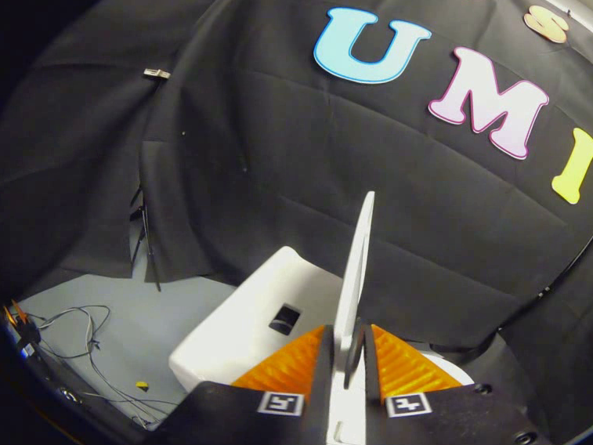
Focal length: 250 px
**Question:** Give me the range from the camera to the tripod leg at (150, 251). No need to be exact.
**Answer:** 124 cm

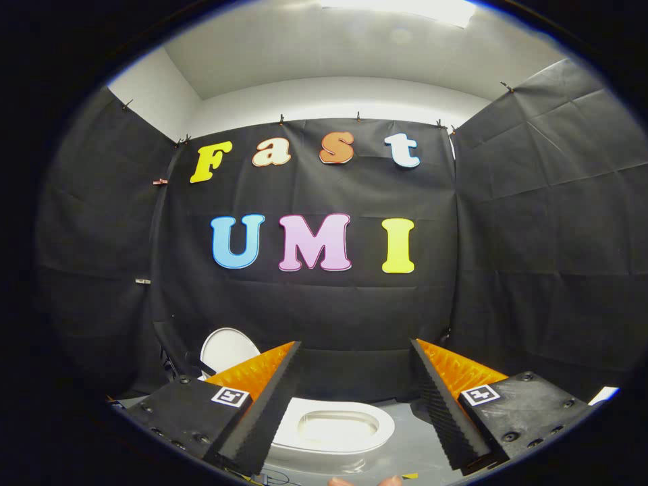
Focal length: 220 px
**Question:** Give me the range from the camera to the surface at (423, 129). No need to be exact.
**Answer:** 120 cm

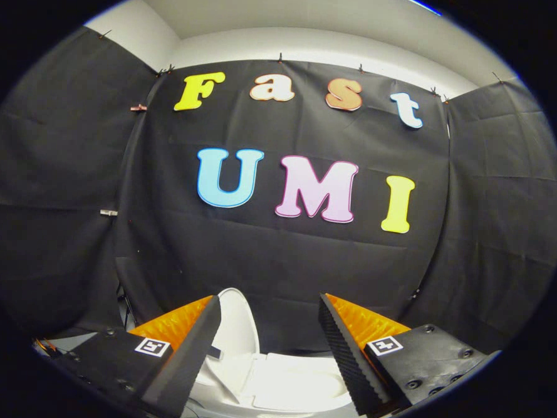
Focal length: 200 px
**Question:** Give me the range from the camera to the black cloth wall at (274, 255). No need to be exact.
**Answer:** 99 cm

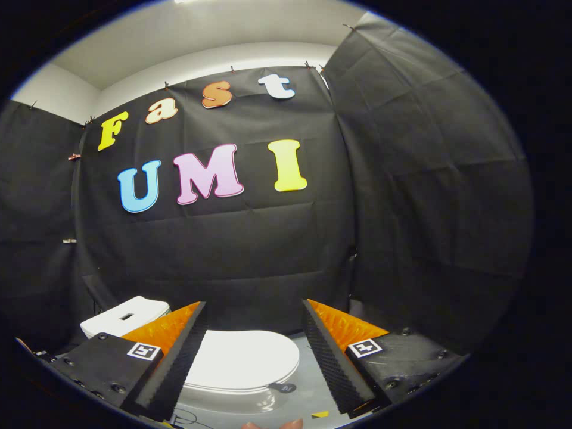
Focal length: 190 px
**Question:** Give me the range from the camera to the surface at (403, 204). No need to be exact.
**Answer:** 71 cm

